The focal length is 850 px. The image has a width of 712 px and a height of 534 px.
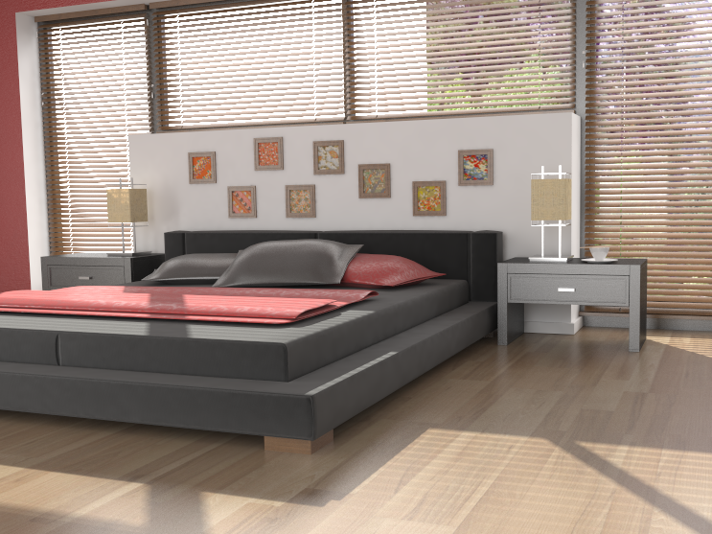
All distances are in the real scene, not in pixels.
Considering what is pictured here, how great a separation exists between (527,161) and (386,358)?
78.5 inches

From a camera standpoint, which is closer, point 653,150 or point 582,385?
point 582,385

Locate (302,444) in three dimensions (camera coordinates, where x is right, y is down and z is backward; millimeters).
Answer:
(-161, 535, -2565)

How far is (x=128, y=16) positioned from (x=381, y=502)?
473cm

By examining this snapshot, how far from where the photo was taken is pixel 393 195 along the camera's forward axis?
4969mm

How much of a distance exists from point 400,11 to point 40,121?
285 centimetres

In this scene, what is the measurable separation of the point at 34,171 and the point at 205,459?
4.38 m

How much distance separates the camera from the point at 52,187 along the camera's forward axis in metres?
6.33

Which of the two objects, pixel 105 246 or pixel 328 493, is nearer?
pixel 328 493

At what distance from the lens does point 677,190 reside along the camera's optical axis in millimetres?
4605

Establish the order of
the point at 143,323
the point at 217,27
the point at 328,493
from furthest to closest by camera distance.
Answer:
the point at 217,27
the point at 143,323
the point at 328,493

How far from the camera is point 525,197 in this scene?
466 cm

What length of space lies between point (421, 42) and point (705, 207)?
6.26 feet

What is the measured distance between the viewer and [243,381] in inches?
108

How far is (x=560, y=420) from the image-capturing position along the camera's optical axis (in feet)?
9.41

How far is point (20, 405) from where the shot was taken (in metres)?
2.97

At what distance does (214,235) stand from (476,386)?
2.40 m

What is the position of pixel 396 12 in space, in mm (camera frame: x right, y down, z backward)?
(248, -1556, -5225)

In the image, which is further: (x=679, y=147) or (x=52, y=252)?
(x=52, y=252)

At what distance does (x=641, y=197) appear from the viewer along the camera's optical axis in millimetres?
4683

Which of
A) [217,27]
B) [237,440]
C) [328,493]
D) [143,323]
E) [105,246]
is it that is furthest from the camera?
[105,246]

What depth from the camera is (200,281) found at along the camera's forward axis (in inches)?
182

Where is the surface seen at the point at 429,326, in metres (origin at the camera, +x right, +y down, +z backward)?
(0.33, 0.27, -3.79)
